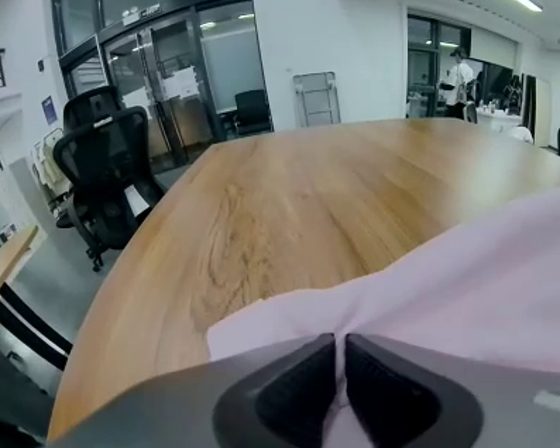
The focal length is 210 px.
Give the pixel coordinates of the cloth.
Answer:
[524, 286]

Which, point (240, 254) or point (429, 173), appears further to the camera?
point (429, 173)

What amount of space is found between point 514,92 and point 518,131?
1.813 meters

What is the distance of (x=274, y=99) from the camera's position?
3.113m

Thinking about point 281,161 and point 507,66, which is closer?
point 281,161

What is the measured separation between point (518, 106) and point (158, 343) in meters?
6.026

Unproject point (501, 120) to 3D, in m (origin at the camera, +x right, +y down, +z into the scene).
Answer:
(3.748, -1.966, 2.269)

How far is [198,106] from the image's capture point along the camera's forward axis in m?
3.364

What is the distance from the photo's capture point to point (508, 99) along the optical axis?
2.574m

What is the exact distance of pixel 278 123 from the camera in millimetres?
3309

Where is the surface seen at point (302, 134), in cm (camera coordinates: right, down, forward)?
(6.2, -27.9, 63.8)

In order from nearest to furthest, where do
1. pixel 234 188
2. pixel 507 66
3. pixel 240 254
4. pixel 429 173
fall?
pixel 240 254 < pixel 429 173 < pixel 234 188 < pixel 507 66

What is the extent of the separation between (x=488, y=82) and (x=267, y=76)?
15.627 feet

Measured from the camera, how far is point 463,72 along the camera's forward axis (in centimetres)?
190.8

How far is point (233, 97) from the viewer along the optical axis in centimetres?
337.0

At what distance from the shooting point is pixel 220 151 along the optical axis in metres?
0.640

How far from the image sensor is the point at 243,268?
202 millimetres

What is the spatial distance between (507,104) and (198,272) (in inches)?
234.23
